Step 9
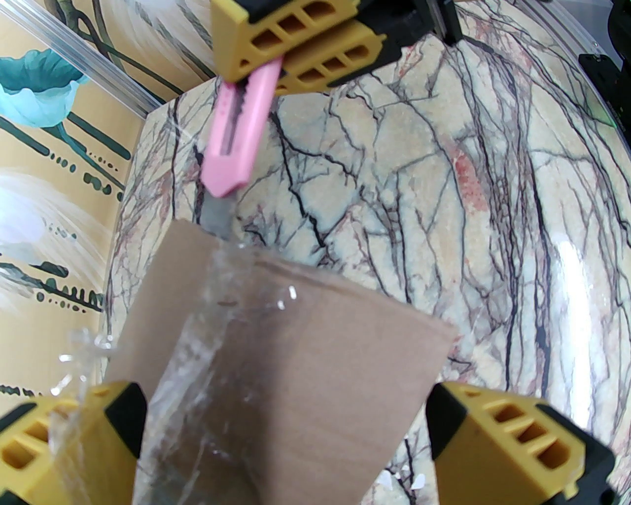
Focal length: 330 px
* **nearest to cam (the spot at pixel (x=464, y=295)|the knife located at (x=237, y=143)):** The knife located at (x=237, y=143).
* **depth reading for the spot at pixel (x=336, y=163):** 326 millimeters.
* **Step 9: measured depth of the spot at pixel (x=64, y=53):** 413 millimeters.
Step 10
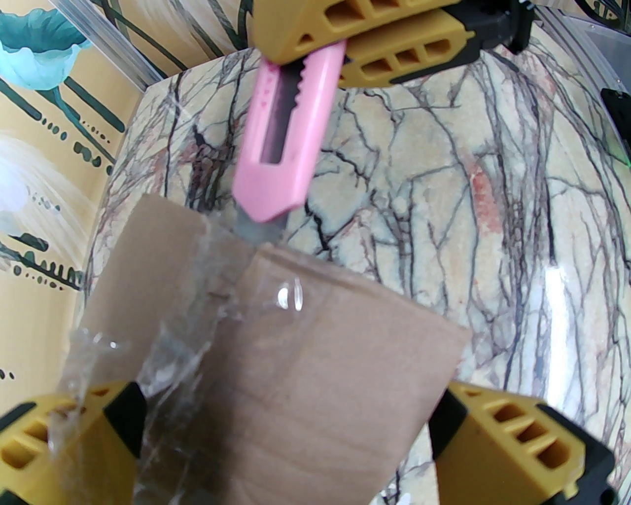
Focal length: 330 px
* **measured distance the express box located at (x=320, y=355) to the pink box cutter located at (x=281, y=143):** 61 millimeters.
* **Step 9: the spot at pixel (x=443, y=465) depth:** 73 millimeters.
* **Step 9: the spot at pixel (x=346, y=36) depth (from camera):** 108 millimeters.
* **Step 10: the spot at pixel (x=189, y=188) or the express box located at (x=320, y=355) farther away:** The spot at pixel (x=189, y=188).
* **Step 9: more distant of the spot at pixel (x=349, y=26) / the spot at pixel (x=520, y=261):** The spot at pixel (x=520, y=261).
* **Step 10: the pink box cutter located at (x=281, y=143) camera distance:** 96 millimeters.
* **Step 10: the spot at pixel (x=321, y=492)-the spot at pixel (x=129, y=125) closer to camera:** The spot at pixel (x=321, y=492).
